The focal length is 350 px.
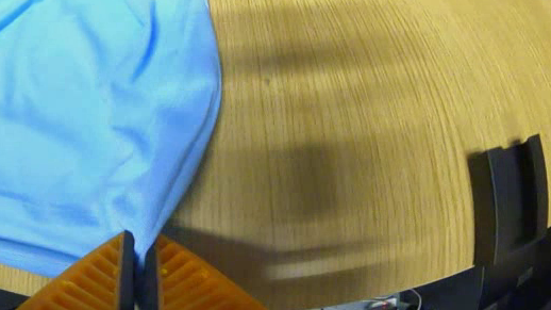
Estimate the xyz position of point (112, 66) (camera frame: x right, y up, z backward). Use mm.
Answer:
(-96, 59, -179)

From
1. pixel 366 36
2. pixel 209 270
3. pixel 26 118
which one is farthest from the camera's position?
pixel 366 36

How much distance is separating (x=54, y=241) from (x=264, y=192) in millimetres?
112

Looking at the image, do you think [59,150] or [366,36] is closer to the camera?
[59,150]

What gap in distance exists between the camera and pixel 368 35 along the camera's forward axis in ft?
0.656

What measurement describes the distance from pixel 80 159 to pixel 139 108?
0.152ft

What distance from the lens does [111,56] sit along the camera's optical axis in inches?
7.12

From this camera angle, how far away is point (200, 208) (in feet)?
0.537

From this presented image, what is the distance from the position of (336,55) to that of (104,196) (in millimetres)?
156

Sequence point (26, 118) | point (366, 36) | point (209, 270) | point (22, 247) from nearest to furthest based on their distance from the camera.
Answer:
1. point (209, 270)
2. point (22, 247)
3. point (26, 118)
4. point (366, 36)

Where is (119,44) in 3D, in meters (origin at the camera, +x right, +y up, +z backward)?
(-0.094, 0.078, -0.184)

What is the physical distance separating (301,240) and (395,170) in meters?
0.062

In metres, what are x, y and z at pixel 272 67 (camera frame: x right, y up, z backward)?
(0.000, 0.055, -0.189)

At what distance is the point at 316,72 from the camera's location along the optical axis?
19.0 centimetres

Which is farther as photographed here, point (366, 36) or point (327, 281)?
point (366, 36)

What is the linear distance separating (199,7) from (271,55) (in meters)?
0.061

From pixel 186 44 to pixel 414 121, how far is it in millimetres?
144

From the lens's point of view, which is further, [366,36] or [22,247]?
[366,36]

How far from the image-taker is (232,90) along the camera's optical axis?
18.4 cm

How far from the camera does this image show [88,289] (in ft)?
0.311

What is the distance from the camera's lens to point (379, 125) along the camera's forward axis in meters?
0.183

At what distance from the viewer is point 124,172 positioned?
15.9 centimetres

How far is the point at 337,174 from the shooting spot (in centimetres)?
17.4
